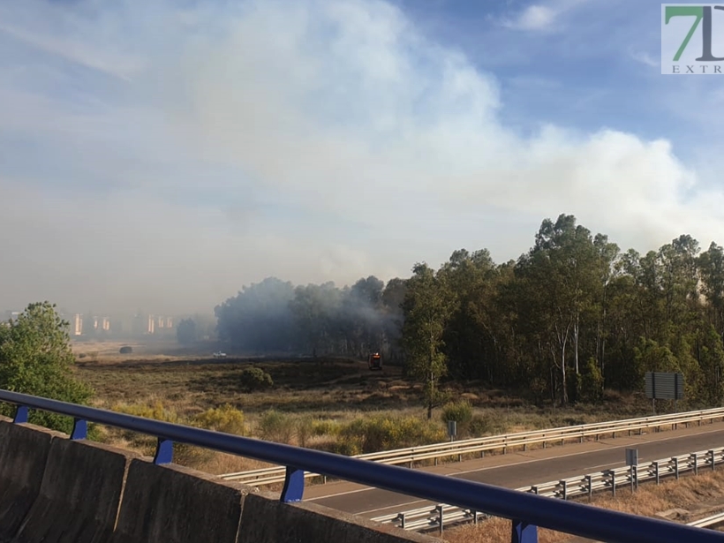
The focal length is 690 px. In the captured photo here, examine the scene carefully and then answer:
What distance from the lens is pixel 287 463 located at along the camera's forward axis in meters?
3.97

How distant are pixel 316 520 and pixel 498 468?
75.1ft

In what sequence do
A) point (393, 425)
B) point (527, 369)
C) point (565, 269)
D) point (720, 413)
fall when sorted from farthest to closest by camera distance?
point (527, 369) > point (565, 269) > point (720, 413) > point (393, 425)

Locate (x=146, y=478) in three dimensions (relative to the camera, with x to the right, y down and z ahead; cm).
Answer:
(-164, 157, 523)

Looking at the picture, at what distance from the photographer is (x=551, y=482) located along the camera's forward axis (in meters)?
20.2

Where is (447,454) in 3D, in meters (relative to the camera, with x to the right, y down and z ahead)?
(3.14, 6.74, 25.70)

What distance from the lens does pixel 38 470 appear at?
6702mm

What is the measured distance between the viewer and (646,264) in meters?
68.8

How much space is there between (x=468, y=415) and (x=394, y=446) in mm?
9028

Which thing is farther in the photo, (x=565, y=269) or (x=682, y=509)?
(x=565, y=269)

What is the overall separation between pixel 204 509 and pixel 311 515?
44.5 inches

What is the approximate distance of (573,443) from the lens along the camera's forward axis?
33110mm

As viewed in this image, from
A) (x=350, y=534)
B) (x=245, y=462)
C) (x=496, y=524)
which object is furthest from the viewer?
(x=245, y=462)

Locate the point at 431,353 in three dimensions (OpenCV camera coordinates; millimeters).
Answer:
(5068, 6019, 51021)

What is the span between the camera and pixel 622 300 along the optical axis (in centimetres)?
6464

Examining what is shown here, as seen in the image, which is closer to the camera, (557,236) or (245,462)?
(245,462)

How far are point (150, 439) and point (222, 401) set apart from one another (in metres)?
29.6

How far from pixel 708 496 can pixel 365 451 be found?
13063 mm

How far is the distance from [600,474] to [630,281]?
4771 centimetres

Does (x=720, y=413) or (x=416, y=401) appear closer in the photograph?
(x=720, y=413)

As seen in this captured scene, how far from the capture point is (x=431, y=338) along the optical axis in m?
51.4

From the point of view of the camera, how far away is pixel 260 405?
5615 centimetres

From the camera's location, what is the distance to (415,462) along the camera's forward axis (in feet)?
84.1
